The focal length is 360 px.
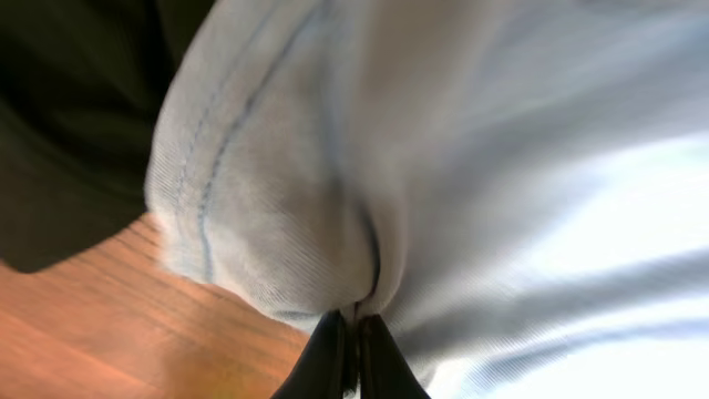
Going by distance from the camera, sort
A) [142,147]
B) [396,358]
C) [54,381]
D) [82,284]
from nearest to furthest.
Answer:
[396,358], [142,147], [82,284], [54,381]

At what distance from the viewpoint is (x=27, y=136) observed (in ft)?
0.29

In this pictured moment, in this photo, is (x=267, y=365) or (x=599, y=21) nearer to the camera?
(x=599, y=21)

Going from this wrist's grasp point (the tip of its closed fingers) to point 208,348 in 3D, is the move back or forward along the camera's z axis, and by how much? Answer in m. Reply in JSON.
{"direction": "forward", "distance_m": 0.041}

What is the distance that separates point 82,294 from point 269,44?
11.5 cm

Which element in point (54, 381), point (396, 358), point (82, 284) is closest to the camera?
point (396, 358)

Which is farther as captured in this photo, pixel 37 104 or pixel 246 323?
pixel 246 323

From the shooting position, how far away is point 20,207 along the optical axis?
0.10m

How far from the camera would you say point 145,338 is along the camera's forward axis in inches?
5.41

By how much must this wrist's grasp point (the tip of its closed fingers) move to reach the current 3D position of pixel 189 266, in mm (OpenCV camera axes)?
(-52, -12, 20)

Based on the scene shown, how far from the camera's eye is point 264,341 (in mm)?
131

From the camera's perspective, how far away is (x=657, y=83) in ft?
0.27

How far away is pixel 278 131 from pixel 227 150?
1.5 cm

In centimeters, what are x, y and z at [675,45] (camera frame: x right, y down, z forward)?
(6.9, -3.3, 7.7)

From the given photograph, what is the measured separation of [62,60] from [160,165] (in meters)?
0.03

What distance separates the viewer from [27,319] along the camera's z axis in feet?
0.45

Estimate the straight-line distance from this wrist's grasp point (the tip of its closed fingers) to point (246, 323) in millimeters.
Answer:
50

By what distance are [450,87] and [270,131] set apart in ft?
0.15

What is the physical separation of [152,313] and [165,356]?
2.4 centimetres

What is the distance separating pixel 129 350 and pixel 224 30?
130 millimetres

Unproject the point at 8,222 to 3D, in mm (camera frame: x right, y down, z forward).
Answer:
(-98, 6, 100)

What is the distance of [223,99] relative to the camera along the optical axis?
0.296 ft

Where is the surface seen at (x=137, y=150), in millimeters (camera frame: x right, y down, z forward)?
(-59, -14, 97)

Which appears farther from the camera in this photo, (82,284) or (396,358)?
(82,284)

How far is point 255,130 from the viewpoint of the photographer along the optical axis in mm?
92

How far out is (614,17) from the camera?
7.4 cm

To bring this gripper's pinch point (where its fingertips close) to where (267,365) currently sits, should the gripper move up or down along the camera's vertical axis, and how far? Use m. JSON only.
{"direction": "down", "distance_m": 0.030}
